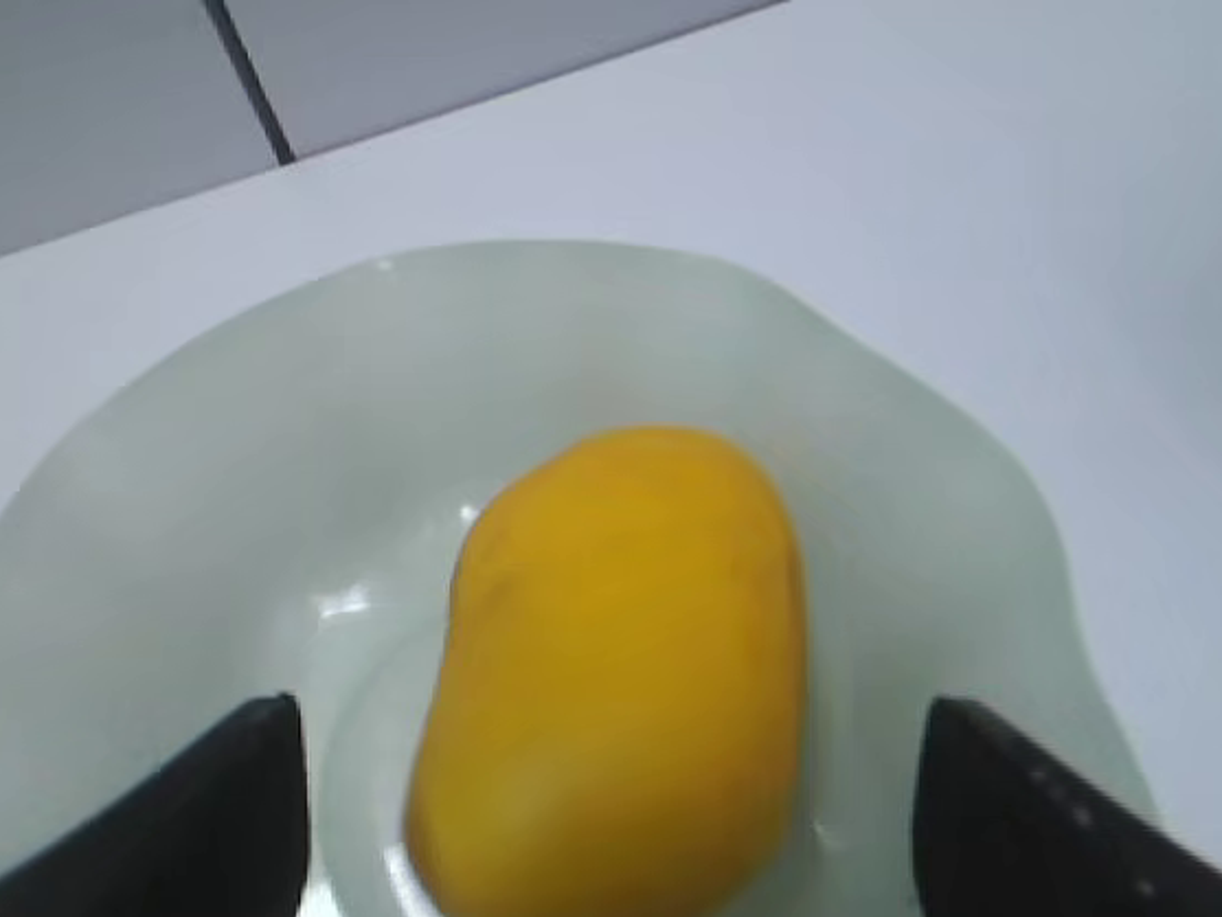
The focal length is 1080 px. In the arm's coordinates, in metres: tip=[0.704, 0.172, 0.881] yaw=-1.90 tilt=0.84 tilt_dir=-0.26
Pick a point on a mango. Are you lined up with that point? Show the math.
Mango: pixel (615, 683)
Spot straight below the gripper: (629, 876)
Gap right in the picture ≈ -0.001 m
Gap up in the picture ≈ 0.029 m
Picture right, in the arm's axes = (cos(yaw), sin(yaw)) = (cos(-1.90), sin(-1.90)) = (-0.323, -0.946)
Picture up, in the arm's axes = (-sin(yaw), cos(yaw)) = (0.946, -0.323)
Move = gap right * picture right + gap up * picture up = -0.001 * (-0.323, -0.946) + 0.029 * (0.946, -0.323) = (0.028, -0.008) m
Target = tip + move = (0.704, 0.172) + (0.028, -0.008) = (0.732, 0.164) m
Distance to move = sqrt(0.028^2 + (-0.008)^2) = 0.029 m
Lined up (within 0.02 m)? 0.029 >= 0.02, so no
